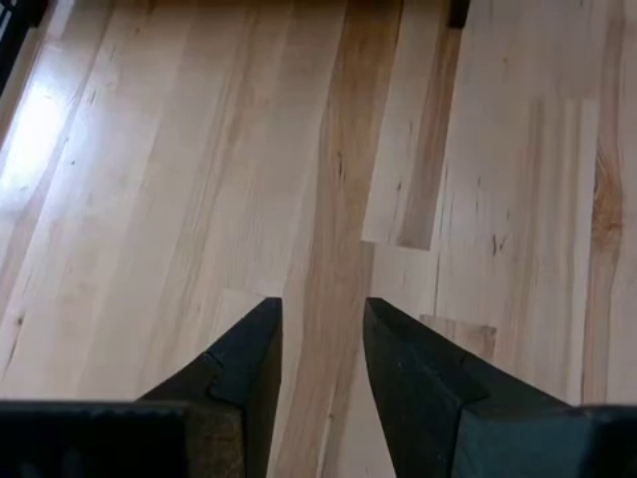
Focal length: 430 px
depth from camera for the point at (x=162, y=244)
31.1 cm
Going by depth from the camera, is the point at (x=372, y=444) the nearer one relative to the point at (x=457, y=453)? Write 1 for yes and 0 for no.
0
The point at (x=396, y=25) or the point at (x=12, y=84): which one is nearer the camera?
the point at (x=396, y=25)
